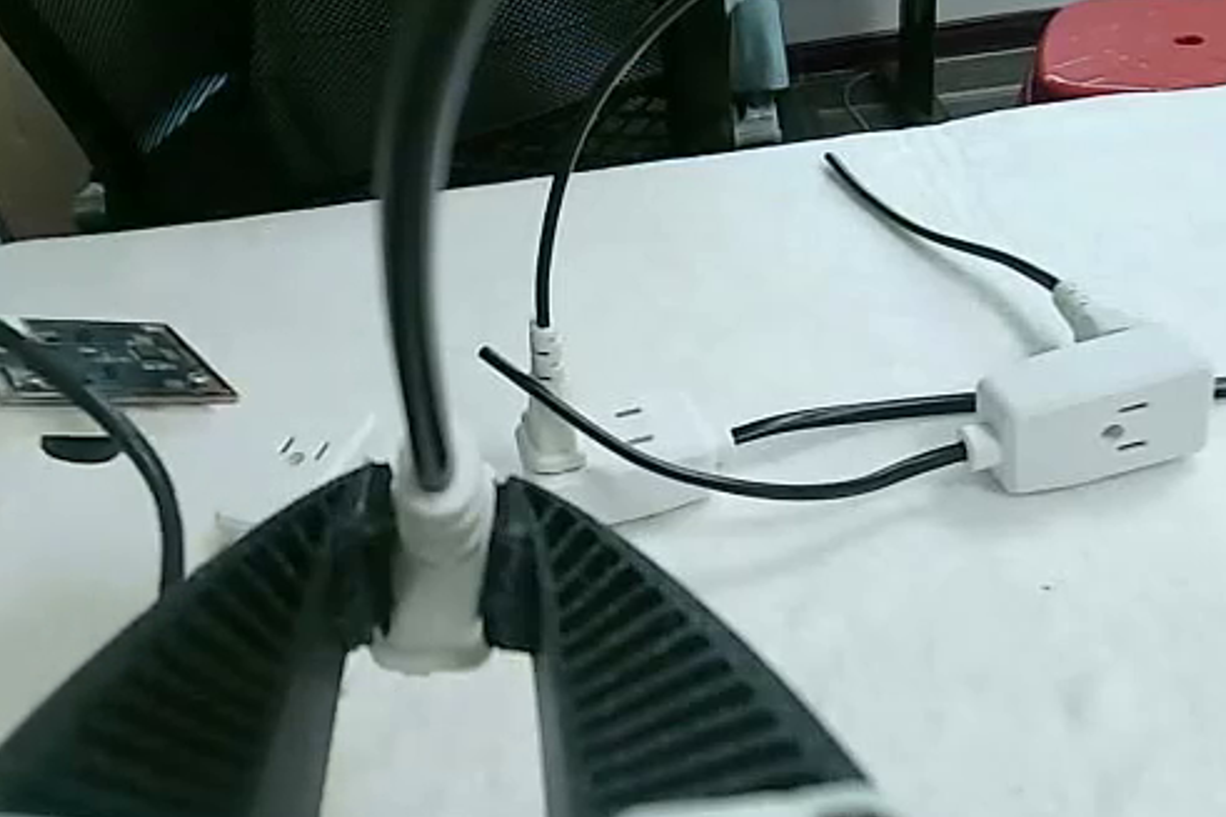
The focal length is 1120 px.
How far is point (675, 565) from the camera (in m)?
0.286
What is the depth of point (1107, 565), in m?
0.263
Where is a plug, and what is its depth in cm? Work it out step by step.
Location: (430, 603)
Opposite edges: (393, 558), (485, 563)
Apparent span = sqrt((485 - 393)**2 + (563 - 558)**2) = 92 px
Actual span ~ 1.0 cm
Distance from the camera = focal length * actual span / apparent span = 1120 * 1.0 / 92 = 12.2 cm
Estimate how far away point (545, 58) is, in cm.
68.3
